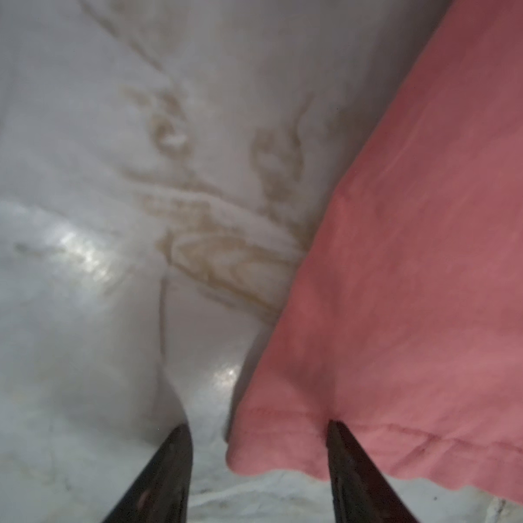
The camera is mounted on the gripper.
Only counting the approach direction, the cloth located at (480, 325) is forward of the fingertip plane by 0.011 m.
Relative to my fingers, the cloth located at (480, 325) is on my right.
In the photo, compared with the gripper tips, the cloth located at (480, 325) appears higher.
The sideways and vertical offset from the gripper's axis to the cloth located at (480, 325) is 0.069 m to the right and 0.034 m up.
